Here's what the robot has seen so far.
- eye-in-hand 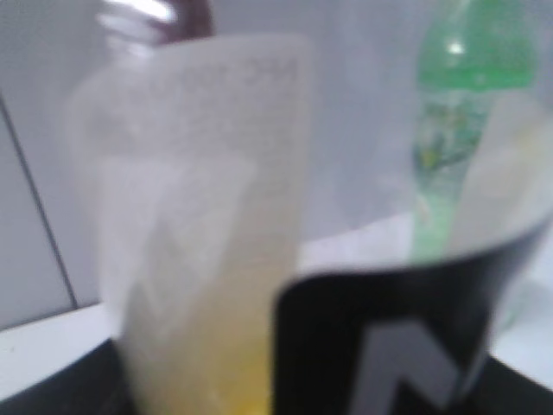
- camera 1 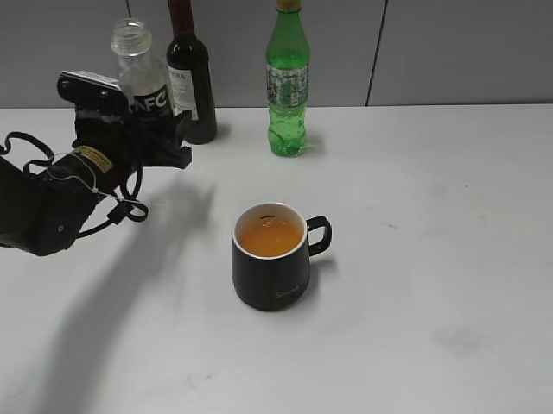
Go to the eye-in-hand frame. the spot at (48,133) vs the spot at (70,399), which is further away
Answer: The spot at (48,133).
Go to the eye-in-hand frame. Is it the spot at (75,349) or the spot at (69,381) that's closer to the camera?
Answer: The spot at (69,381).
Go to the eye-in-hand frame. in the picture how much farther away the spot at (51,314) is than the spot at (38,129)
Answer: About 42 mm.
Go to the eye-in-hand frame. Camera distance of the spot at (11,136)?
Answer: About 247 mm.
